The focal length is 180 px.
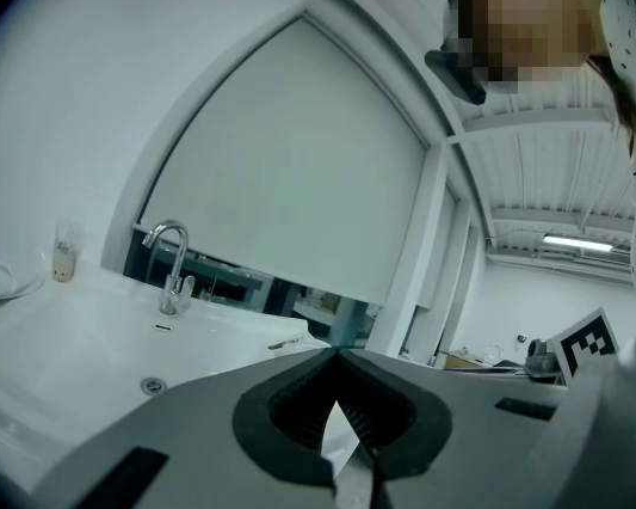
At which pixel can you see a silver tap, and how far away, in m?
(172, 295), 0.411 m

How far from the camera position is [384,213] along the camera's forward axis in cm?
121.0

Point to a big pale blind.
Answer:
[297,184]

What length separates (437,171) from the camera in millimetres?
1335

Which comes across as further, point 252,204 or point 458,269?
point 458,269

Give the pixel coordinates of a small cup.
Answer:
[62, 256]

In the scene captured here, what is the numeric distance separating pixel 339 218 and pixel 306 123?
1.775ft

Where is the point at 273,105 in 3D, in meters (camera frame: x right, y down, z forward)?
(-0.225, -0.718, 0.730)

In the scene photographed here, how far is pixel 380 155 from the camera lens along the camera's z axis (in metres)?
1.128

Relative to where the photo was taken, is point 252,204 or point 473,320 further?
point 473,320

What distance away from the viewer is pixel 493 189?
5.856ft

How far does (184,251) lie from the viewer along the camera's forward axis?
0.438m

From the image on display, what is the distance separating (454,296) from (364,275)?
2.198 meters

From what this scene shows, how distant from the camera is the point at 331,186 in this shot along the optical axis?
957mm

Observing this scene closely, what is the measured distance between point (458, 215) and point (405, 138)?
1.377 metres

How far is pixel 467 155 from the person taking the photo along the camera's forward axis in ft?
4.628

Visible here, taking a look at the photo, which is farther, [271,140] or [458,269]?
[458,269]

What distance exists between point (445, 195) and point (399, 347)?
5.833 ft

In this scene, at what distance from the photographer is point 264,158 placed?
2.479ft

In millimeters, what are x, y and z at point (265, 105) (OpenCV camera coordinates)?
(-259, -703, 711)
